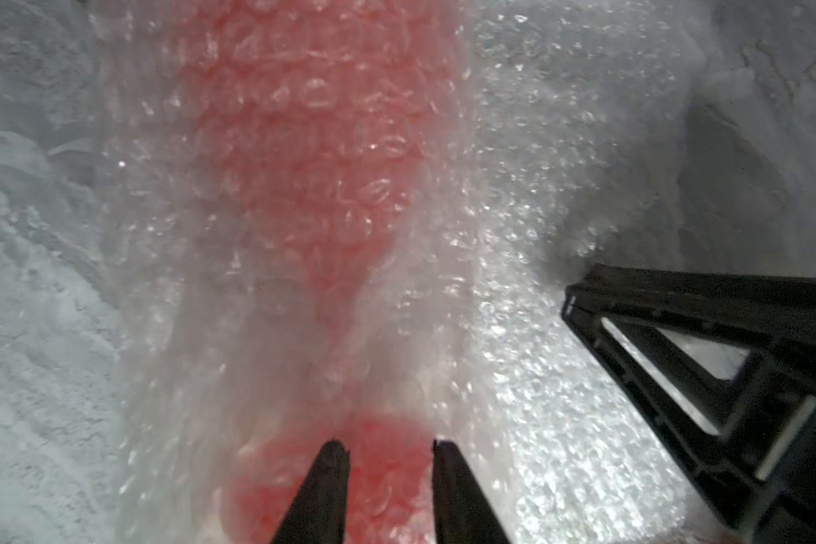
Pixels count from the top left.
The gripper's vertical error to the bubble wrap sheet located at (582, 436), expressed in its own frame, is 2.8 inches down.
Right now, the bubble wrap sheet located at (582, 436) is 5.2 inches from the gripper tips.
